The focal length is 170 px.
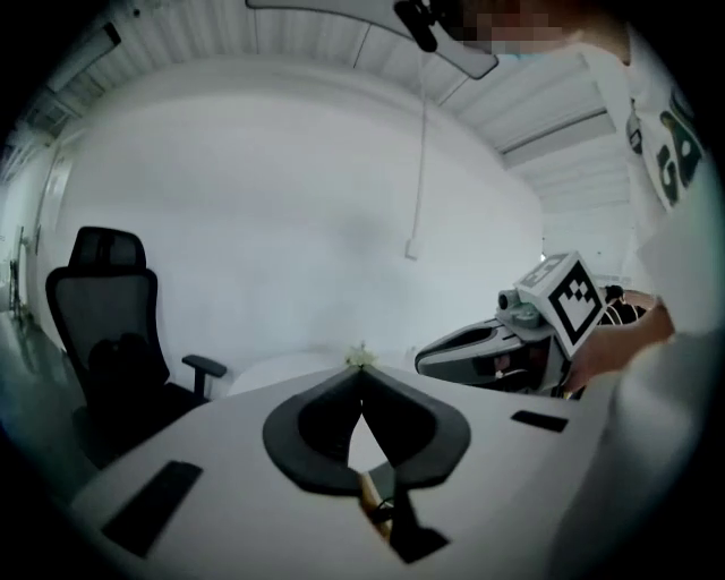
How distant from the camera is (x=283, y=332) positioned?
70.4cm

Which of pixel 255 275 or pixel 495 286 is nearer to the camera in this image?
pixel 255 275

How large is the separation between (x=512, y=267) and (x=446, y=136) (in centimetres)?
121.1

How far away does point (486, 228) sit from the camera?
3.557ft

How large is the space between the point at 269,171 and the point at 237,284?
1.704 feet

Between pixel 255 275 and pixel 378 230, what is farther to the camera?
pixel 378 230

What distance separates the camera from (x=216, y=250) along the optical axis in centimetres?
58.6

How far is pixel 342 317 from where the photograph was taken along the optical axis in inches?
31.01

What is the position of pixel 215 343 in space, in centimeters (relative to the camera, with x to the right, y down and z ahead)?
(-65.7, 25.0, 60.4)

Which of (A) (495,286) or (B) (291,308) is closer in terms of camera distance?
(B) (291,308)

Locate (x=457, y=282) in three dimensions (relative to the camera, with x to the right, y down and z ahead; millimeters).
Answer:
(595, -34, 1005)

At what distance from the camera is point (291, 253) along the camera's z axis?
27.38 inches

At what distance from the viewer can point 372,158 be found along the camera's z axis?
2.514 ft

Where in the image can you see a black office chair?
(108, 335)

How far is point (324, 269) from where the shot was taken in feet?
2.449

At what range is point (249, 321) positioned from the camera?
2.147ft

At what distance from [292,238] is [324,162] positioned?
1.315 feet

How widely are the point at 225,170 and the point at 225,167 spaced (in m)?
0.018
